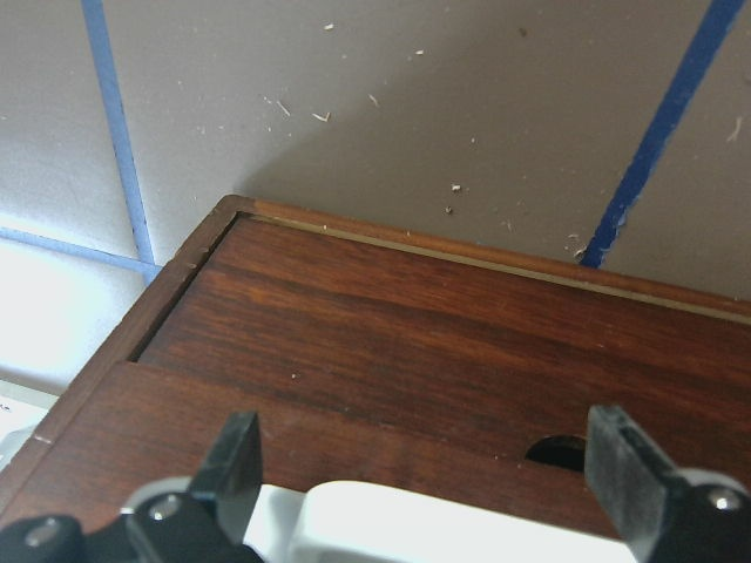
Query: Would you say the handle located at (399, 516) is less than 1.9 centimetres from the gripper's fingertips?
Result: no
